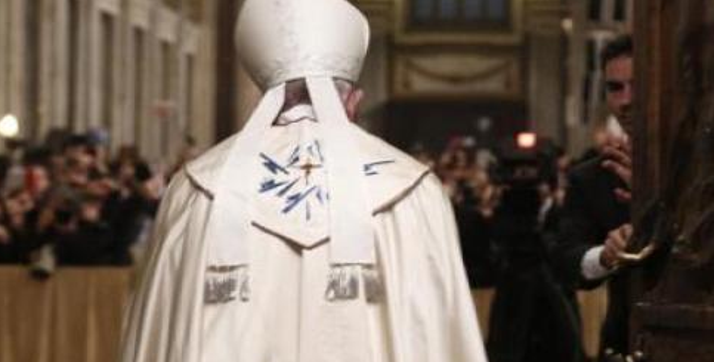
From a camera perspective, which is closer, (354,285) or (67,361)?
(354,285)

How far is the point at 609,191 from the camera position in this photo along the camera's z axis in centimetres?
912

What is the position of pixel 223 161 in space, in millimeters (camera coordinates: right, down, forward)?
(-320, -46, 6294)

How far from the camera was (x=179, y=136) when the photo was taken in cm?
3629

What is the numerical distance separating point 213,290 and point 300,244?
250 mm

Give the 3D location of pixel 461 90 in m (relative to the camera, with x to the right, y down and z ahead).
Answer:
(2.41, -2.07, 60.14)

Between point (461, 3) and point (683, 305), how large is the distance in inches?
2063

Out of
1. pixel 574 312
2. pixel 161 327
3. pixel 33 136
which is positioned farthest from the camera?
pixel 33 136

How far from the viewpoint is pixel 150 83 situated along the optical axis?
111 feet

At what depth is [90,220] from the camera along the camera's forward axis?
1632 centimetres

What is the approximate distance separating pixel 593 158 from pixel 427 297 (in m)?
3.14

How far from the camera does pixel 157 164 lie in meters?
27.8

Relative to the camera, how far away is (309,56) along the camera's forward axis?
6.39 m

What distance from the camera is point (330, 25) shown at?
21.0 feet

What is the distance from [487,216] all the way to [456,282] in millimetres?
8772

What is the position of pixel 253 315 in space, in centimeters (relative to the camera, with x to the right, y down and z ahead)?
(-25, 32, 624)

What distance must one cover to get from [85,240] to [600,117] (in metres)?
9.66

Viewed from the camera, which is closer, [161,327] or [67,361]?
[161,327]

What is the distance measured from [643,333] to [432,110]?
172 feet

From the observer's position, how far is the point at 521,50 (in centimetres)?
5970

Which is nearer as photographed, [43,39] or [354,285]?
[354,285]

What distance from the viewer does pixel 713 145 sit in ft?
25.0

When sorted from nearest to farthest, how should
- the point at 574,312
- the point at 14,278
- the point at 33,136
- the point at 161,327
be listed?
the point at 161,327 → the point at 574,312 → the point at 14,278 → the point at 33,136
